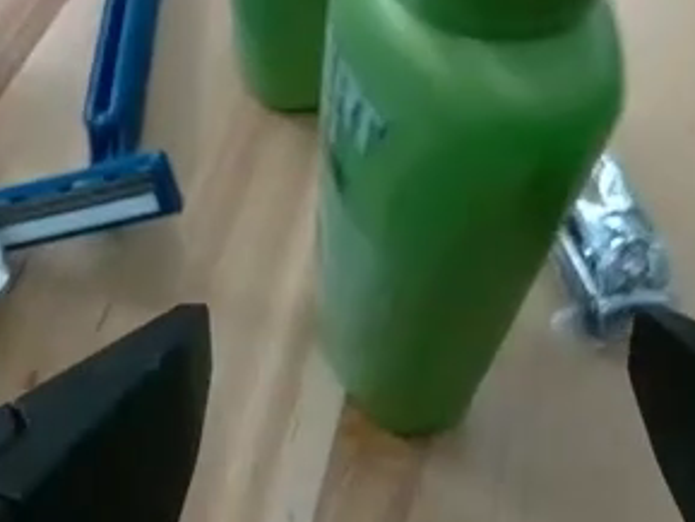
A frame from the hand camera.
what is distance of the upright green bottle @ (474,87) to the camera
roughly 71 mm
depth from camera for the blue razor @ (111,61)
roughly 163 mm
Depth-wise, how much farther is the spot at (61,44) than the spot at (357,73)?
roughly 94 mm
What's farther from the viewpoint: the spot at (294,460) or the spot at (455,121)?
the spot at (294,460)
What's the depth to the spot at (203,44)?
roughly 176 mm
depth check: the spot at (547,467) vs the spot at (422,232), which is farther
the spot at (547,467)
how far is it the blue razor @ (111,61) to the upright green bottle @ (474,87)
roughly 114 mm
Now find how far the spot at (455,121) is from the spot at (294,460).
roughly 74 mm
